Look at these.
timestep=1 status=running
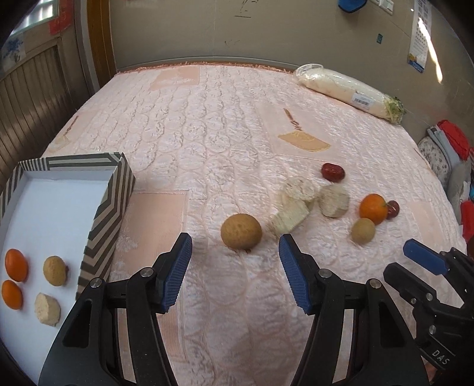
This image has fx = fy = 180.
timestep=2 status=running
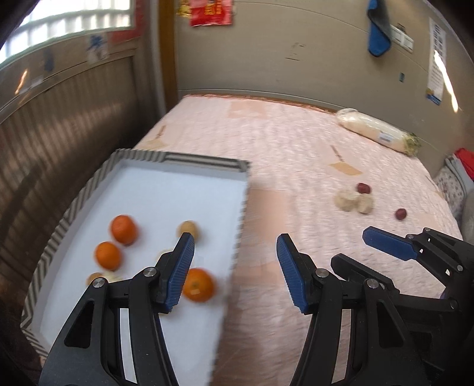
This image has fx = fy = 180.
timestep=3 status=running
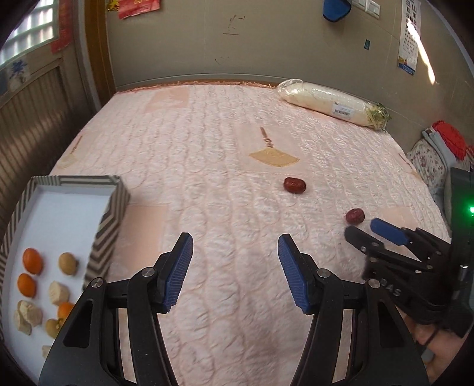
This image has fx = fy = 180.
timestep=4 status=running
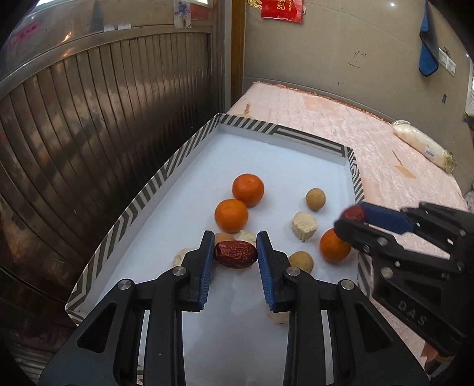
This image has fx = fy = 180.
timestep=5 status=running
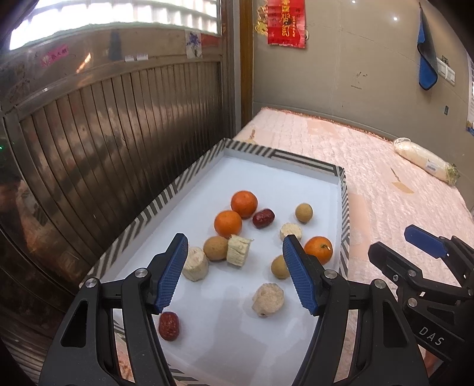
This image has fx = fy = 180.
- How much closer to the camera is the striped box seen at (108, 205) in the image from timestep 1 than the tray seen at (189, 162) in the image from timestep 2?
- 0.146 m
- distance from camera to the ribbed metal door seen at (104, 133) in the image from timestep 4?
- around 0.228 m
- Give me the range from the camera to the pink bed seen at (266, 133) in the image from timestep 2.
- around 0.375 m
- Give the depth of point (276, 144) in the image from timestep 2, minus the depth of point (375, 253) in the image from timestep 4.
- 0.265 m
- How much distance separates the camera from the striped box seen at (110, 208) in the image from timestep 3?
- around 0.153 m
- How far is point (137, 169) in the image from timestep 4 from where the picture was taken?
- around 0.340 m
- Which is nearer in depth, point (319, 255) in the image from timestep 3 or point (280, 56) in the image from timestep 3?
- point (319, 255) in the image from timestep 3
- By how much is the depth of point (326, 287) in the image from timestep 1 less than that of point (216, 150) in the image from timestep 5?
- 0.246 m
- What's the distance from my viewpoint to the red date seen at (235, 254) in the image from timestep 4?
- around 0.112 m
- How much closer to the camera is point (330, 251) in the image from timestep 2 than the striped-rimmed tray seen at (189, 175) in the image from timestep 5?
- 0.071 m
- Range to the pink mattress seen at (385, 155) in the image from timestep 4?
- around 0.307 m
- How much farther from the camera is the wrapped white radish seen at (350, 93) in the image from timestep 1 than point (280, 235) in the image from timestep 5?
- 0.099 m
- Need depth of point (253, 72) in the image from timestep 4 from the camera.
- around 0.664 m
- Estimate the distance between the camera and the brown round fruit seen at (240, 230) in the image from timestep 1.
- around 0.117 m
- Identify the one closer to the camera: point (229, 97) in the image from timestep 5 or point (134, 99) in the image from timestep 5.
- point (134, 99) in the image from timestep 5
